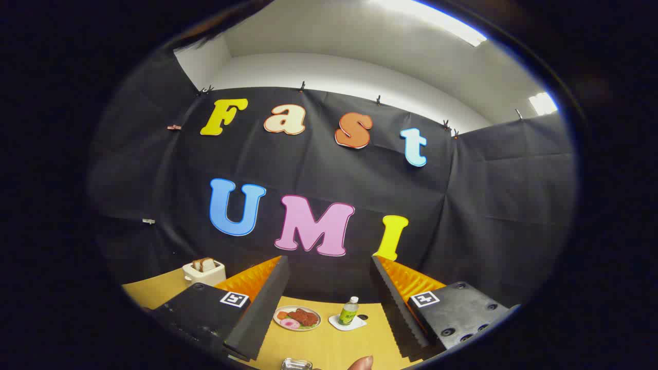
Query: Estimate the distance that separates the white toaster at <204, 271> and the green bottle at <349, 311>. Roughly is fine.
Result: Around 25 in
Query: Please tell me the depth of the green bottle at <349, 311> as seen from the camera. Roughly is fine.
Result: Around 18 in
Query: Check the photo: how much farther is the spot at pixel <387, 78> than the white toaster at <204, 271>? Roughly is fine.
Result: Around 36 in
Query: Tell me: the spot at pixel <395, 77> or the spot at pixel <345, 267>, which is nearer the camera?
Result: The spot at pixel <345, 267>
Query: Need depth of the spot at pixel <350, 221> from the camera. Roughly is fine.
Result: Around 30 in
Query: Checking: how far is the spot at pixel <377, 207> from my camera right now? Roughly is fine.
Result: Around 30 in
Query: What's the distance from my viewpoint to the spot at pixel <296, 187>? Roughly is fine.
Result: Around 29 in
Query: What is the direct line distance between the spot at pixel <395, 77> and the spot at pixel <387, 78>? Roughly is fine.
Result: Around 5 in
